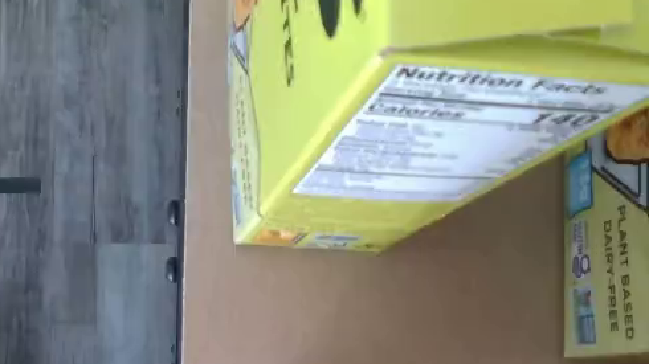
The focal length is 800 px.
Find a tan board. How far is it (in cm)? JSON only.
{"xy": [359, 331], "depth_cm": 25.9}
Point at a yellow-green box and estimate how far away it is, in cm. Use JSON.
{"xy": [399, 93], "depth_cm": 12.6}
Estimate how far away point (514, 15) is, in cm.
11.0
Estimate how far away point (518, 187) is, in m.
0.268
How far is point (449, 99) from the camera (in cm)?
12.8
